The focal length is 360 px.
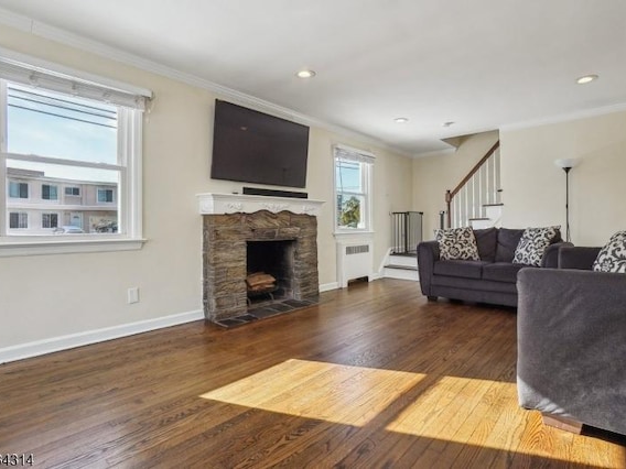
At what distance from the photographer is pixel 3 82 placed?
262 centimetres

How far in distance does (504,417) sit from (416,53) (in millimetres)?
2743

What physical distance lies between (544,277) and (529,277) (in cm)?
6

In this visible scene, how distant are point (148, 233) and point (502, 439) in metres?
3.07

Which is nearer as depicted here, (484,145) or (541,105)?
(541,105)

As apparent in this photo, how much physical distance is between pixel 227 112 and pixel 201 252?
1486 mm

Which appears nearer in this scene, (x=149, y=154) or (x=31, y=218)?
(x=31, y=218)

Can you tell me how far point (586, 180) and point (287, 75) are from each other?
405 cm

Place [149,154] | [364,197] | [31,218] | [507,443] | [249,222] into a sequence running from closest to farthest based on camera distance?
[507,443]
[31,218]
[149,154]
[249,222]
[364,197]

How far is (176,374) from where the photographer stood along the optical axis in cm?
233

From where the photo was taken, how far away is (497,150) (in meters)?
5.76

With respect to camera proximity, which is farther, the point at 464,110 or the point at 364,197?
the point at 364,197

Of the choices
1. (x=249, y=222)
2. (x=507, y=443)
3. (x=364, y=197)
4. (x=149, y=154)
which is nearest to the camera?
(x=507, y=443)

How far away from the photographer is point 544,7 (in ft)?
7.66

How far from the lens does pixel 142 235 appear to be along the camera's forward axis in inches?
130

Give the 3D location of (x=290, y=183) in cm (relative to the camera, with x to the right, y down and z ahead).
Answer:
(-28, -66, 460)

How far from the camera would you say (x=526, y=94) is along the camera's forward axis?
3.92 m

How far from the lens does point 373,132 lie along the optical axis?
564cm

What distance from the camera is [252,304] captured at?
4.18 meters

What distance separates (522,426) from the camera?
164cm

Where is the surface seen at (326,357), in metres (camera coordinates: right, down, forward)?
(0.10, 0.89, 2.60)

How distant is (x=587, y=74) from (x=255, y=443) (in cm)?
424

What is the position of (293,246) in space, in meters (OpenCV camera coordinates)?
(-0.24, 0.14, 4.54)
